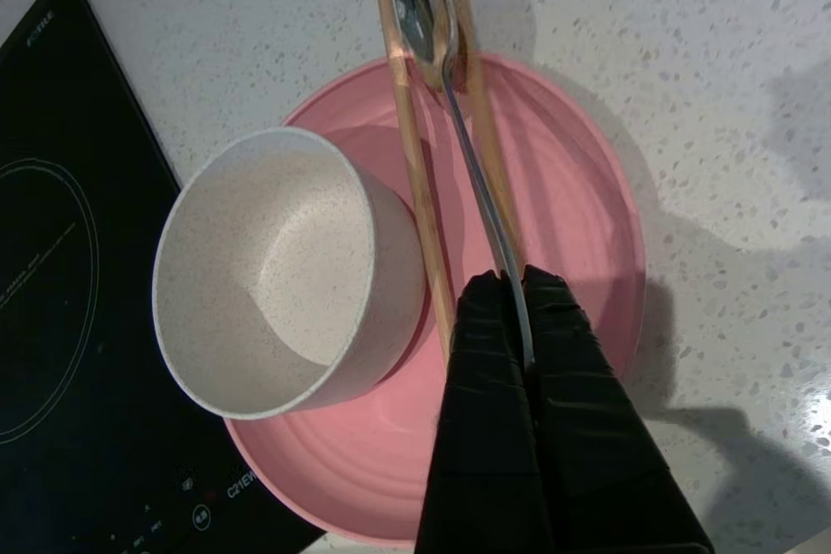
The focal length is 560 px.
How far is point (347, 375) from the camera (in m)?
0.208
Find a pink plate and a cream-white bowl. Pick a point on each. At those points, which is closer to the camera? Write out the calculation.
Pink plate: pixel (559, 215), depth ≈ 22.0 cm
Cream-white bowl: pixel (268, 274), depth ≈ 27.3 cm
Compare the depths: 22.0 < 27.3
Closer: pink plate
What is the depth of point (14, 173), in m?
0.381
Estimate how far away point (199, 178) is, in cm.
23.9
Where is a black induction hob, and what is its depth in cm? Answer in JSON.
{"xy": [21, 342], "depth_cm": 35.5}
